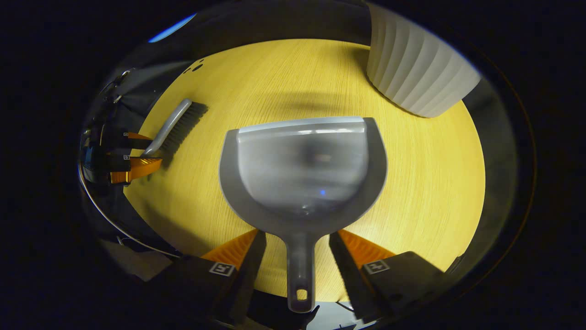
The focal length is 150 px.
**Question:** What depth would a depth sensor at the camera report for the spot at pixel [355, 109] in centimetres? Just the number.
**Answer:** 20.3

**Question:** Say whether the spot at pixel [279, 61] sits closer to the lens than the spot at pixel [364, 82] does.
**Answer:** no

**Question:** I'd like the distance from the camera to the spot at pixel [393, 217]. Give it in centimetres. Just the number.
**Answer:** 15.4

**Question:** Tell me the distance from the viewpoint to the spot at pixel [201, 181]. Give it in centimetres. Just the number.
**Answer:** 20.2

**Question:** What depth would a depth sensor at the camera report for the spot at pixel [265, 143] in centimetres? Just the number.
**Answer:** 17.7

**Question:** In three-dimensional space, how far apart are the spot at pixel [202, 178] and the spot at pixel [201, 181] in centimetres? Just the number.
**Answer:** 0.7

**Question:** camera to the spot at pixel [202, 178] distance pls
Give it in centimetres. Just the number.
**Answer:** 20.4

